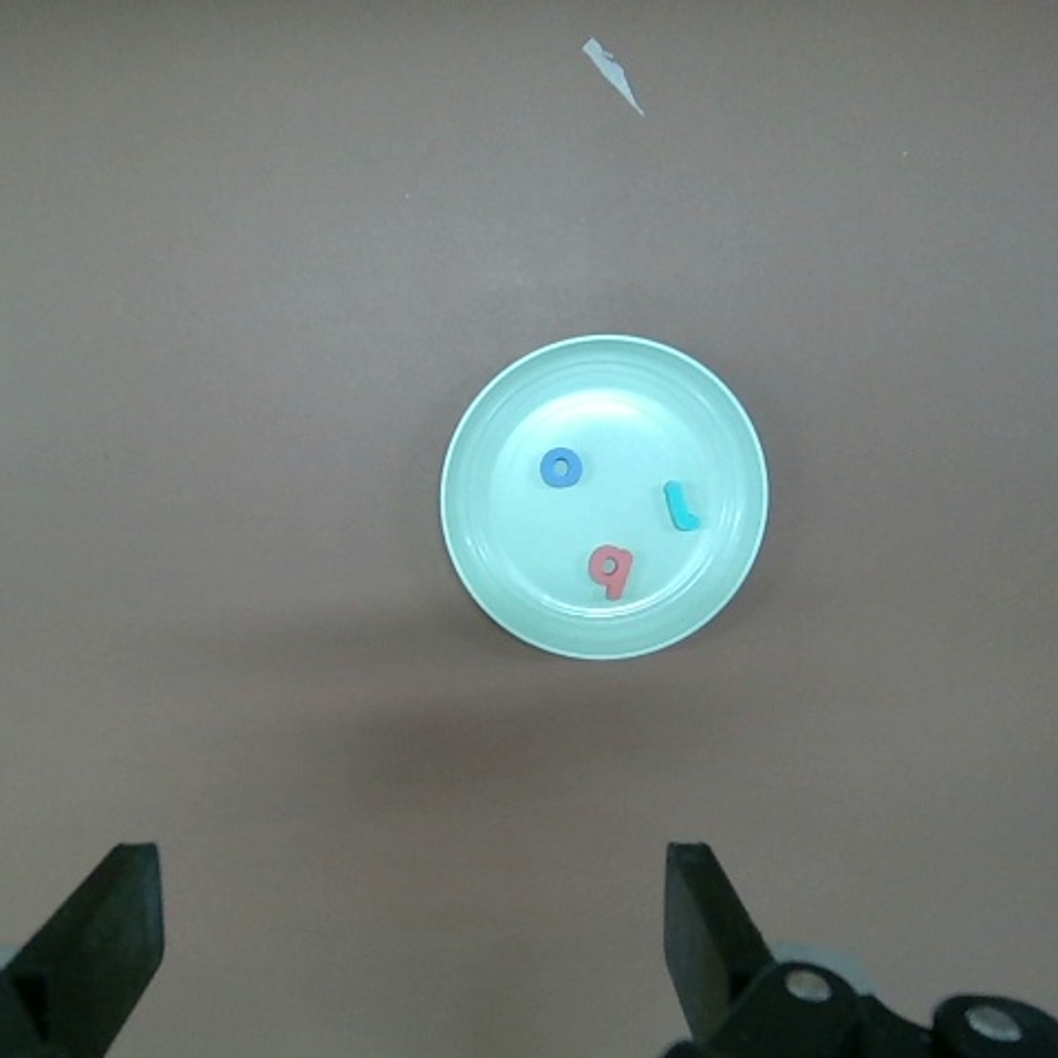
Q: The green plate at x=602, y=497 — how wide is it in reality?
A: Maybe 19.6cm.
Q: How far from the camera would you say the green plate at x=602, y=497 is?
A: 53.9cm or so.
